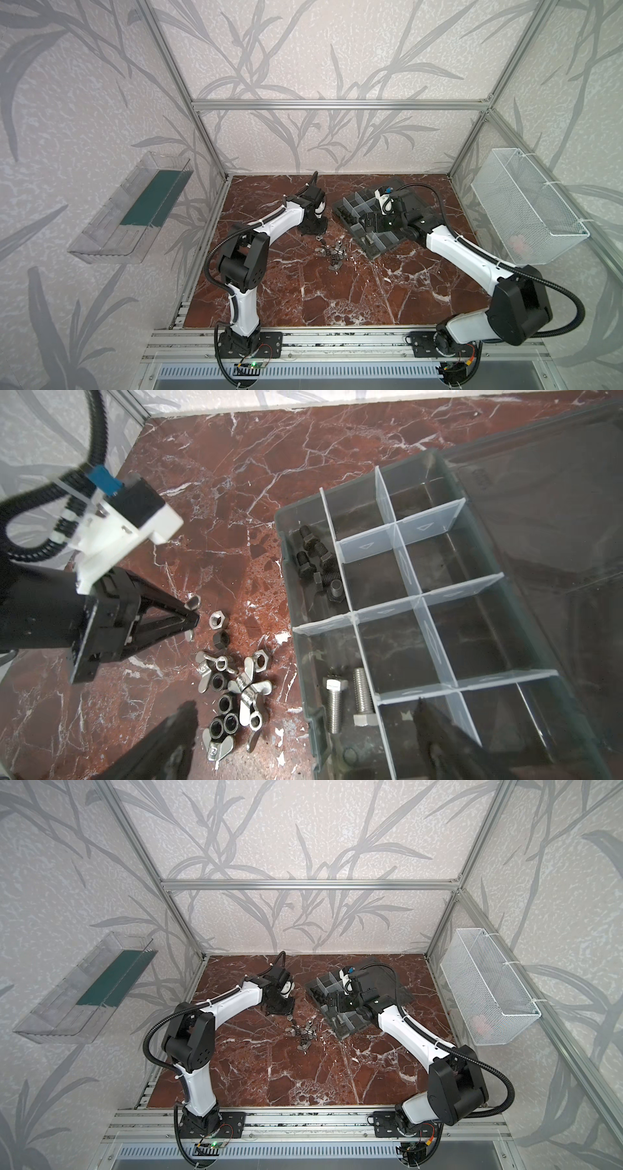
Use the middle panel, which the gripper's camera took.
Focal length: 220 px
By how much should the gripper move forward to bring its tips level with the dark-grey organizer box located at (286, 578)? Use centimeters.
approx. 16.4 centimeters
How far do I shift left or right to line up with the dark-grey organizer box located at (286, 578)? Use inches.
0.6 inches to the left
